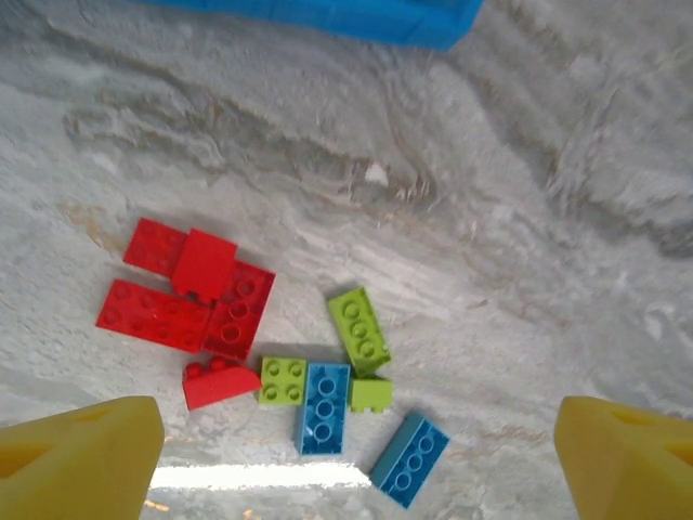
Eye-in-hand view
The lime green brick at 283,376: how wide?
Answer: 1.2 in
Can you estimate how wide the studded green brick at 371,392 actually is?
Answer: 0.9 in
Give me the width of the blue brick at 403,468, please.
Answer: 1.5 in
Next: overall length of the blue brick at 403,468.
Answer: 2.4 in
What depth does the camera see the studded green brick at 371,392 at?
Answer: 12.1 in
